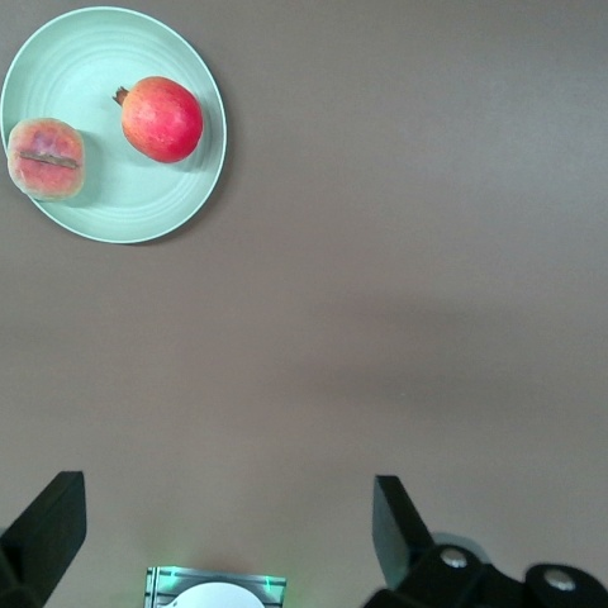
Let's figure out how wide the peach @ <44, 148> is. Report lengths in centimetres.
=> 7 cm
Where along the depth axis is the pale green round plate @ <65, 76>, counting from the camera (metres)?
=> 0.50 m
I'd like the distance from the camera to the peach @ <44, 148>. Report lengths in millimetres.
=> 455 mm
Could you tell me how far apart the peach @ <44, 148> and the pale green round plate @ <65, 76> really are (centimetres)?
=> 10 cm
